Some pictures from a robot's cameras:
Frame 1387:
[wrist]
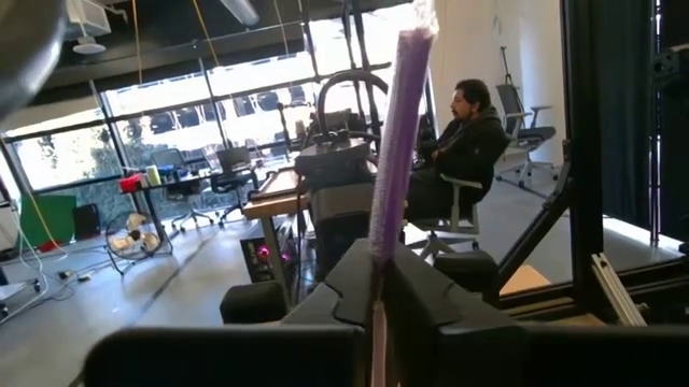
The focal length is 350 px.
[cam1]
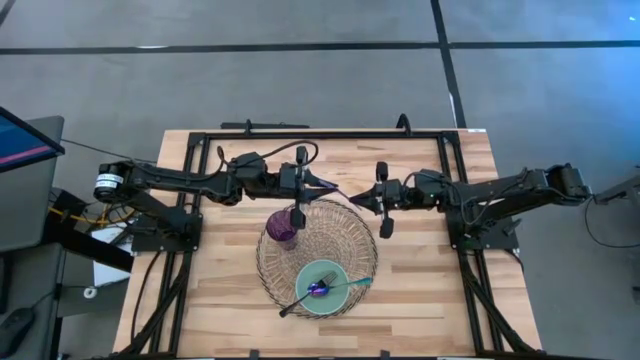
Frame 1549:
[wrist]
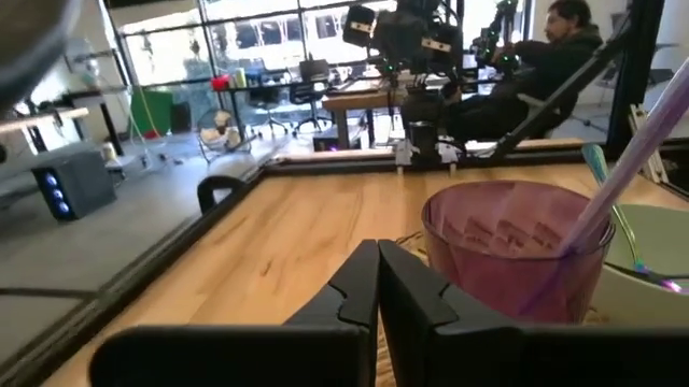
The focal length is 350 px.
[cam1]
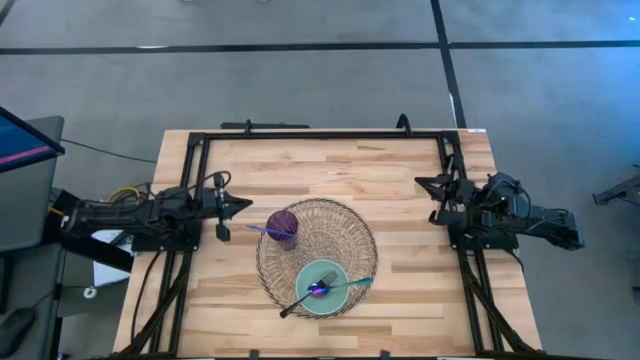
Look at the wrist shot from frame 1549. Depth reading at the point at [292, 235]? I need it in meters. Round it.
0.5 metres.
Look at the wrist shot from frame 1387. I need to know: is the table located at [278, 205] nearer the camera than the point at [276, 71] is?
Yes.
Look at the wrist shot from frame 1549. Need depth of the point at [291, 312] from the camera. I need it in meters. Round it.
0.4 metres.
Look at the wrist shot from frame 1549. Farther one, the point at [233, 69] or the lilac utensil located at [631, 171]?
The point at [233, 69].
